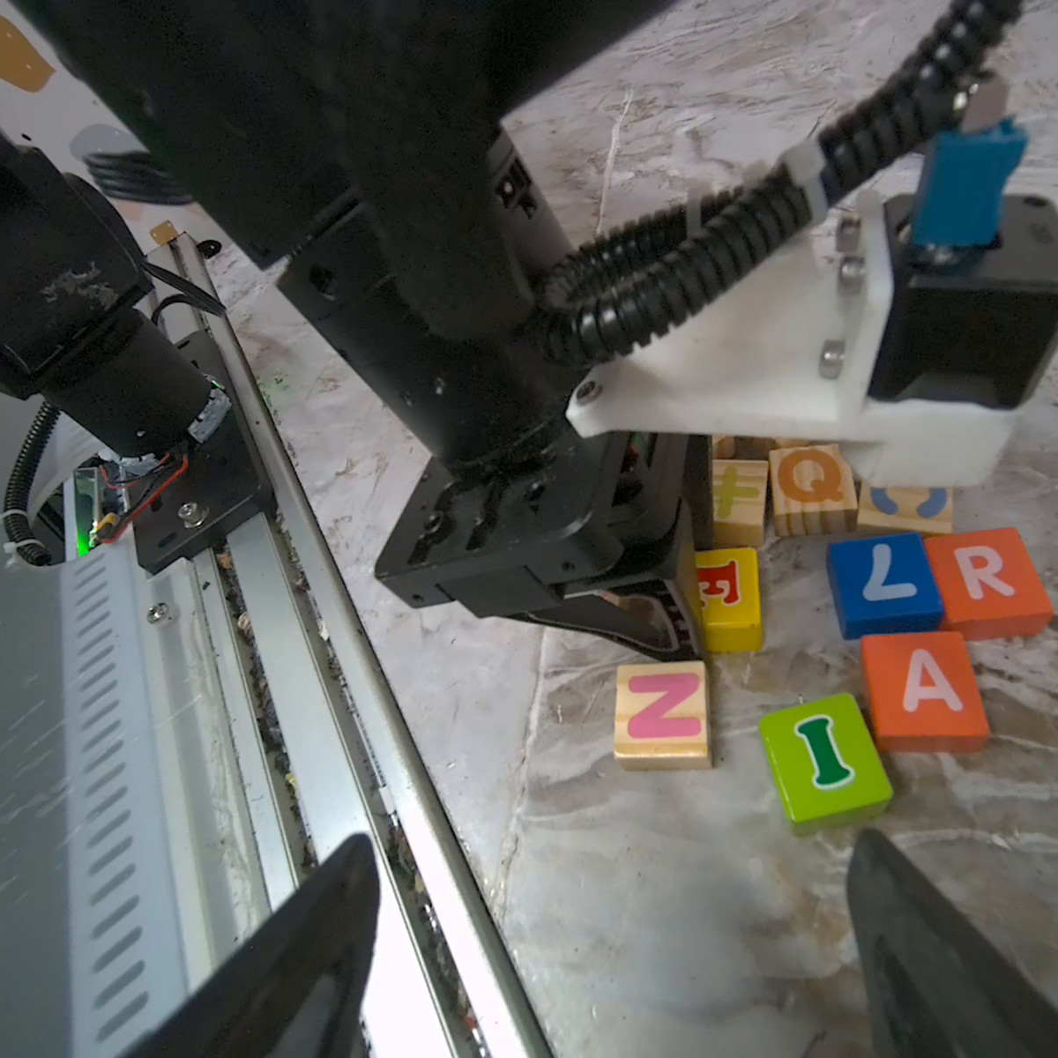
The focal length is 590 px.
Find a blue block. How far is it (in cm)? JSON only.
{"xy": [888, 597], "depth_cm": 19.1}
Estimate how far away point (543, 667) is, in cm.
22.4
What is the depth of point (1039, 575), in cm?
19.9
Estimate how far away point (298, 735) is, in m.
0.235
